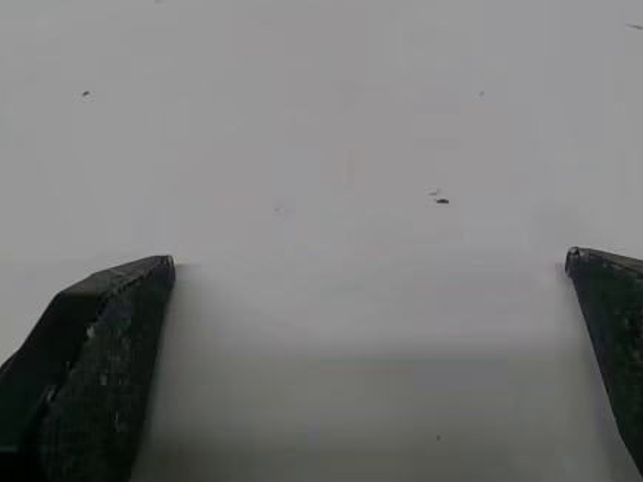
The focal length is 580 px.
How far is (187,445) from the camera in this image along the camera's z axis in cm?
9.2

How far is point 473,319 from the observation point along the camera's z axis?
0.102m

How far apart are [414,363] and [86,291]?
0.053 metres

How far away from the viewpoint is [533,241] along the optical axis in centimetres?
10.8

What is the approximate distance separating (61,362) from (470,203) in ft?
0.254

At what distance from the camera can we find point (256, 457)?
9.1 cm

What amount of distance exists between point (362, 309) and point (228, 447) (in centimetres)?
3.2

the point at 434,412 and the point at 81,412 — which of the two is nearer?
the point at 81,412

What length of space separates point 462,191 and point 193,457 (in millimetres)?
68

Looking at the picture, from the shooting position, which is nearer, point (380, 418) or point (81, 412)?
point (81, 412)

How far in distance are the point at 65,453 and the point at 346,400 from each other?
0.149ft

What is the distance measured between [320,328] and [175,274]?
0.092 feet

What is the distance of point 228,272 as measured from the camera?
0.106m

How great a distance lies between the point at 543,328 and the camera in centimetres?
10.1

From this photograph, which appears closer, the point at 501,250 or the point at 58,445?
the point at 58,445

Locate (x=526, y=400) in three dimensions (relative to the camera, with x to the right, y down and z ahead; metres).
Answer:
(0.033, 0.026, 0.095)

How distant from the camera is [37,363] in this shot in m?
0.066

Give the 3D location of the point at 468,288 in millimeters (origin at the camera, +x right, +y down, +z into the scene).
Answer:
(26, 8, 104)

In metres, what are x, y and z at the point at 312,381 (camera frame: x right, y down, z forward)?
(-0.001, 0.023, 0.097)

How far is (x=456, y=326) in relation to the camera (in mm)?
101

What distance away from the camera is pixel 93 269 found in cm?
10.6
